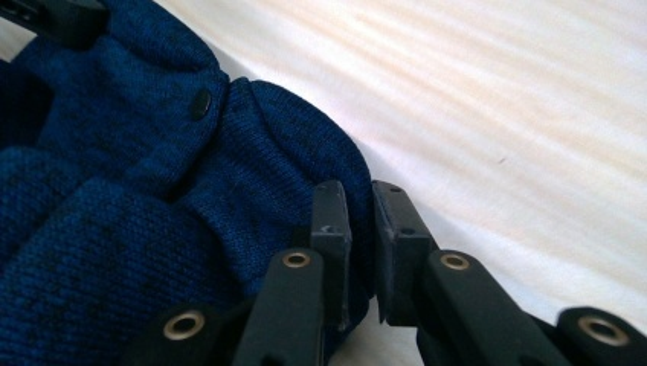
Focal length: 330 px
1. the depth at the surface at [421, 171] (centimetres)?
13.7 centimetres
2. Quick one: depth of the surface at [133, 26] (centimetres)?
12.3 centimetres
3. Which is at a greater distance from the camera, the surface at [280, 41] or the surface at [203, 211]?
The surface at [280, 41]
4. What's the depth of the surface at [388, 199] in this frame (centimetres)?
8.9 centimetres
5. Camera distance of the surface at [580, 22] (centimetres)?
16.8 centimetres
